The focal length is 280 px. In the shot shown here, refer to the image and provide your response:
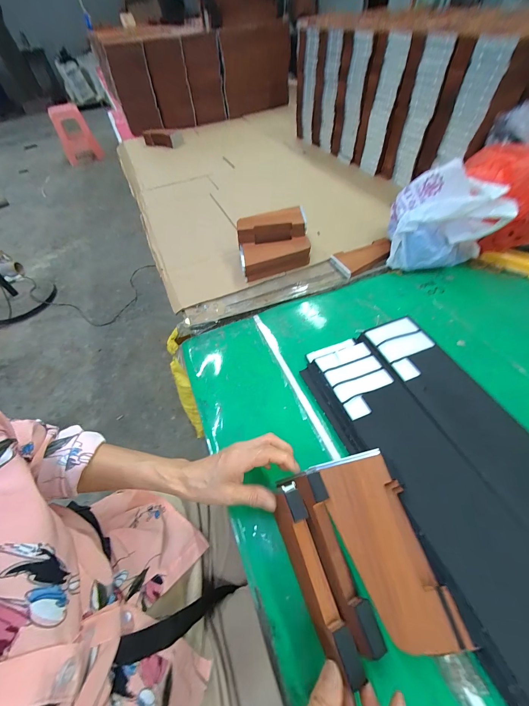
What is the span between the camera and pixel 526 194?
18.74 inches

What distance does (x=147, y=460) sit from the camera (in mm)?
318

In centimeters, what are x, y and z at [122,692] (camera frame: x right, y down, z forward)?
(-13.3, 31.6, 25.7)

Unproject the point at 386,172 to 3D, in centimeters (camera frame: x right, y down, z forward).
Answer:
(39.3, -58.0, 88.6)

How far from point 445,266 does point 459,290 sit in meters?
0.079

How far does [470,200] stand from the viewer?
19.60 inches

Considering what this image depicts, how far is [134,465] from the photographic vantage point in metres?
0.312

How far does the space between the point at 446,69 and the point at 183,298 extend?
777 millimetres

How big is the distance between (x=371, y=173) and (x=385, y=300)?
62.3cm

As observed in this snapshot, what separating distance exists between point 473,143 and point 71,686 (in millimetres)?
1029

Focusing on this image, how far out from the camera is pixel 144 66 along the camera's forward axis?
117.6cm

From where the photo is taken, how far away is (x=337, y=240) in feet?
3.518

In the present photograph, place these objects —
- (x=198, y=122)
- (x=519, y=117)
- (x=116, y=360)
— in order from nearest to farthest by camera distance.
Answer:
(x=519, y=117) → (x=116, y=360) → (x=198, y=122)

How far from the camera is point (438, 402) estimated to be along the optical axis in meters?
0.393

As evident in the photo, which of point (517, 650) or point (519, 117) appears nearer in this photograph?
point (517, 650)

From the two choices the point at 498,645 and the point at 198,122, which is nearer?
the point at 498,645

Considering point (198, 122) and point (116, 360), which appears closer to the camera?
point (116, 360)

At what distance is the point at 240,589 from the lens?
41.2 cm

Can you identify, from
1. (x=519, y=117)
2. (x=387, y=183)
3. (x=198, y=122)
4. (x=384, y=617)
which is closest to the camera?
(x=384, y=617)

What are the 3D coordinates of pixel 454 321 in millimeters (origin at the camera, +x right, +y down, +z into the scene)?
(347, -57, 503)

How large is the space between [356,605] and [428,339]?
0.377 metres

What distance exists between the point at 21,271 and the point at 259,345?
2.319m

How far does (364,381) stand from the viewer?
41.2cm
